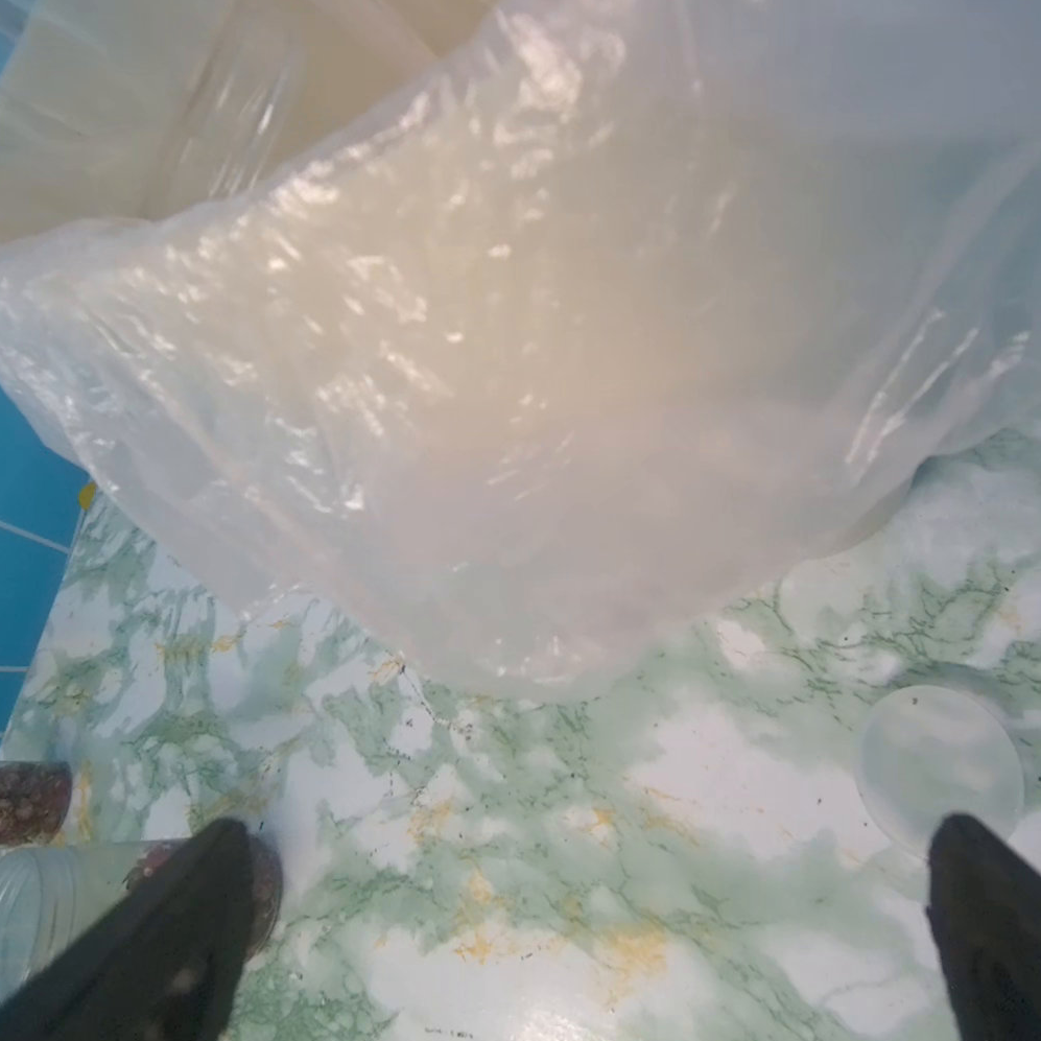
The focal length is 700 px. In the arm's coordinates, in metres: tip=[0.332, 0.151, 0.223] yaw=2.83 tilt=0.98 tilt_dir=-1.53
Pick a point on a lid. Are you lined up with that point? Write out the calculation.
Lid: pixel (27, 922)
Going straight down, the gripper lands at: (837, 824)
Error right in the picture ≈ -0.325 m
Error up in the picture ≈ -0.039 m
Picture right, in the arm's axes = (cos(yaw), sin(yaw)) = (cos(2.83), sin(2.83)) = (-0.952, 0.307)
Picture up, in the arm's axes = (-sin(yaw), cos(yaw)) = (-0.307, -0.952)
Move = error right × picture right + error up × picture up = -0.325 × (-0.952, 0.307) + (-0.039) × (-0.307, -0.952) = (0.321, -0.063) m
New position = tip + move = (0.332, 0.151) + (0.321, -0.063) = (0.653, 0.088) m
Distance to move = √(0.321² + (-0.063)²) = 0.327 m
Lined up (within 0.02 m)? 0.327 ≥ 0.02, so no
